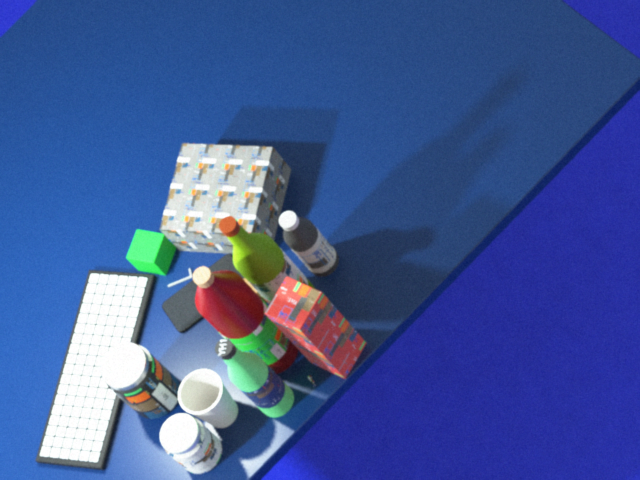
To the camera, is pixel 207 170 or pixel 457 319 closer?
pixel 207 170

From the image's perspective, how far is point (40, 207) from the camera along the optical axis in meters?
4.485

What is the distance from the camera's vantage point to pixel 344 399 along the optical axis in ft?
16.506

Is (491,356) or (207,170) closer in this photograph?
(207,170)

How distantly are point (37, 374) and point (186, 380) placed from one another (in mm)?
353

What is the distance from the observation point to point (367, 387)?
5024 mm

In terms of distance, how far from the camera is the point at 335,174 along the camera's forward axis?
429.0 centimetres

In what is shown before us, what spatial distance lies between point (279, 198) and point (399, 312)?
320 mm

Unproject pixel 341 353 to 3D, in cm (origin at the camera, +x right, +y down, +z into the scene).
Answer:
(3.5, 18.5, 407.1)

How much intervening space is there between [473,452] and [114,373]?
1018 millimetres

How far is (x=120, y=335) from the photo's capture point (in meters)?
4.286

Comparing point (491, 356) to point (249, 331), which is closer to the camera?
point (249, 331)

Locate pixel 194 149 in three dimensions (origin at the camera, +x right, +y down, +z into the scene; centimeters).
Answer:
(-21.7, -15.6, 430.8)

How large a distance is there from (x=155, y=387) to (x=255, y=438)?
18.6 centimetres

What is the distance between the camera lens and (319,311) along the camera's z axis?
3966mm

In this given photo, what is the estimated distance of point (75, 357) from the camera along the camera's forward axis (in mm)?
4300

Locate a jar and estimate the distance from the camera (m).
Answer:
(190, 443), 4.048 m

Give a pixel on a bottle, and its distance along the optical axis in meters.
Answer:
(260,259), 4.023 meters

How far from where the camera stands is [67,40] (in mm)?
4627
